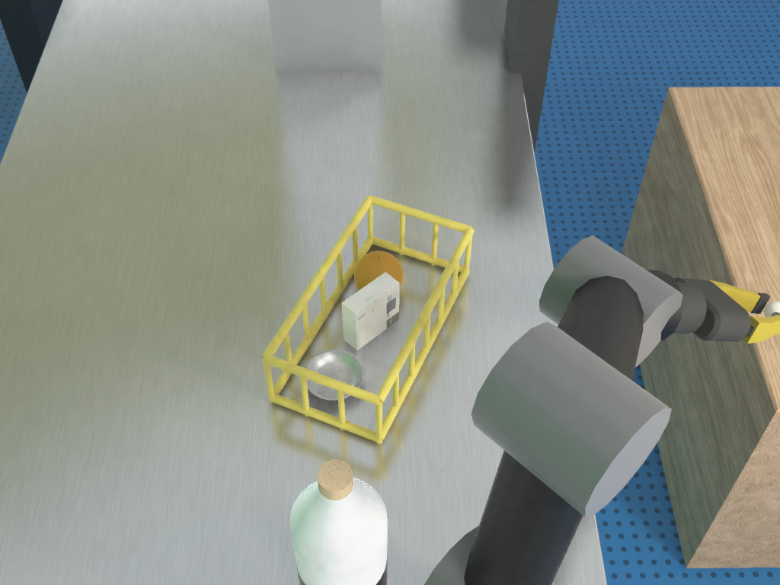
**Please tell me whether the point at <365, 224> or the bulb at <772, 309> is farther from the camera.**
point at <365, 224>

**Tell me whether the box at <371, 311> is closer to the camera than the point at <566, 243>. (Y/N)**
Y

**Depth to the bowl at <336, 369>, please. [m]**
1.24

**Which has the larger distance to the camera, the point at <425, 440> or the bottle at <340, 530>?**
point at <425, 440>

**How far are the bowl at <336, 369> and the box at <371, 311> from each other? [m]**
0.09

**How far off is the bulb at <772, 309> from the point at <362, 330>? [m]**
0.52

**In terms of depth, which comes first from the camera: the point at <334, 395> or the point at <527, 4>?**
point at <334, 395>

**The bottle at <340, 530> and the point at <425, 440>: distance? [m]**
0.37

